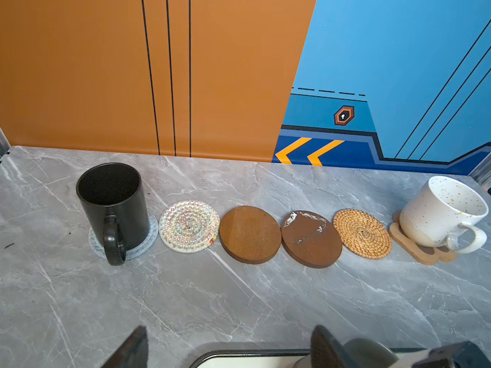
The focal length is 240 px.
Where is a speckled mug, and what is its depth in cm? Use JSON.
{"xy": [447, 207], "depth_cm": 37.2}
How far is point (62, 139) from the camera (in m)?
0.519
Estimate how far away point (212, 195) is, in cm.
46.8
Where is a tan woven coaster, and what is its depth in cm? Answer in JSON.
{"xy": [365, 238], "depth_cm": 43.6}
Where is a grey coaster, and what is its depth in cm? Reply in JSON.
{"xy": [137, 251], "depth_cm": 36.3}
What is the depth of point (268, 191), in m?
0.496
